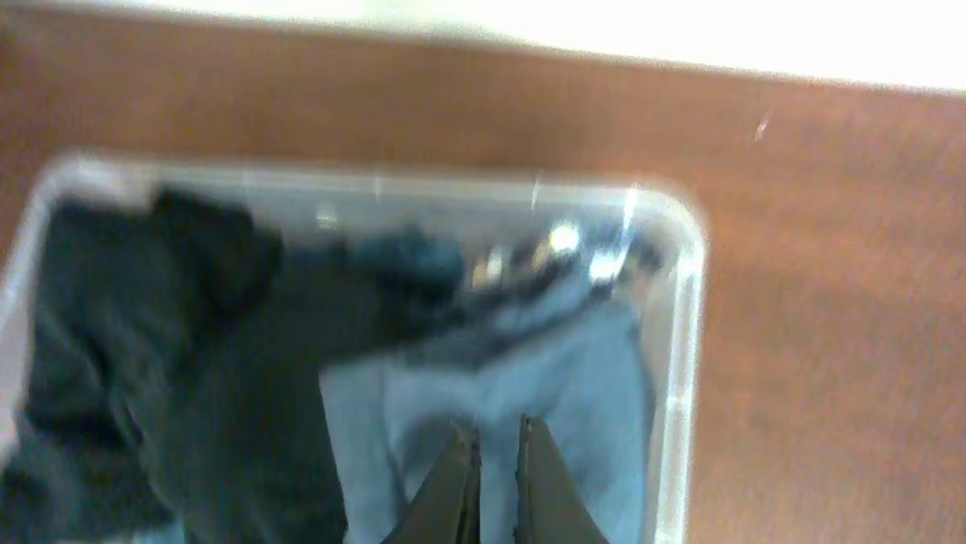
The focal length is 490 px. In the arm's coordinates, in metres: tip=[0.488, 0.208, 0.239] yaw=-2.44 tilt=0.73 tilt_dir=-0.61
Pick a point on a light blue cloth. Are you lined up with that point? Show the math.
Light blue cloth: at (506, 384)
Spot straight below the gripper: (561, 419)
Error right in the picture ≈ -0.015 m
Error up in the picture ≈ 0.018 m
Picture right, in the arm's axes = (cos(yaw), sin(yaw)) = (cos(-2.44), sin(-2.44)) = (-0.764, -0.645)
Picture up, in the arm's axes = (-sin(yaw), cos(yaw)) = (0.645, -0.764)
Move = error right * picture right + error up * picture up = -0.015 * (-0.764, -0.645) + 0.018 * (0.645, -0.764) = (0.023, -0.004) m
Goal = tip + move = (0.488, 0.208) + (0.023, -0.004) = (0.511, 0.204) m
Length of the move = sqrt(0.023^2 + (-0.004)^2) = 0.023 m
Lined up (within 0.02 m)? 0.023 >= 0.02, so no
